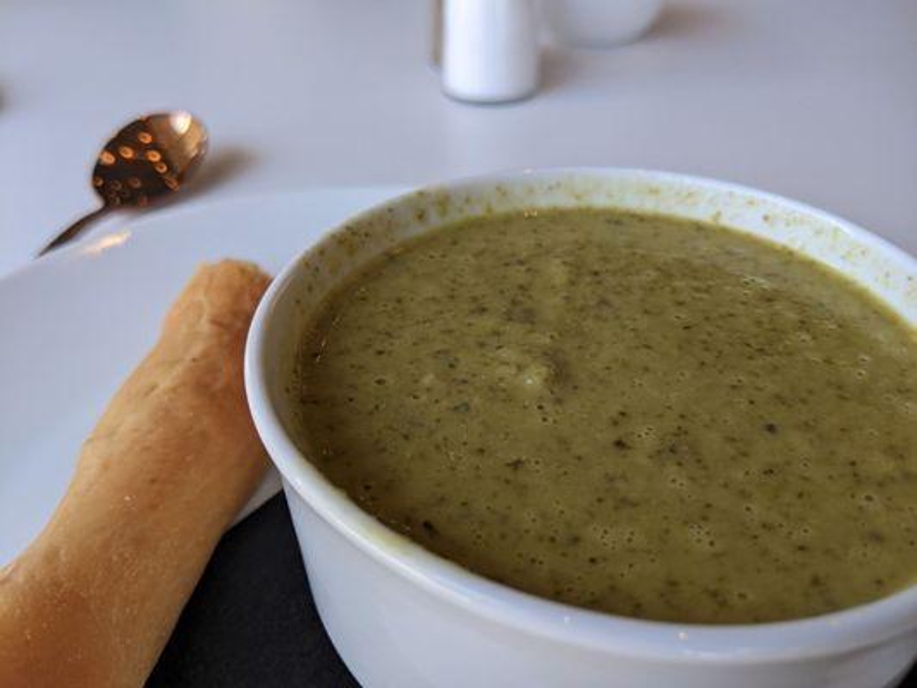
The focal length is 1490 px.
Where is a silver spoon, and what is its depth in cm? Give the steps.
Position in the image: (141, 165)
Endpoints: (38, 251), (198, 119)
Apparent size = √((198 - 38)² + (251 - 119)²) = 207 px
Real size ≈ 8.0 cm
Depth = focal length × real size / apparent size = 1490 × 8.0 / 207 = 57.6 cm
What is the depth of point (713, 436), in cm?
39.7
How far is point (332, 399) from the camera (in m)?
0.411
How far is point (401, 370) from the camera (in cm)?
41.7
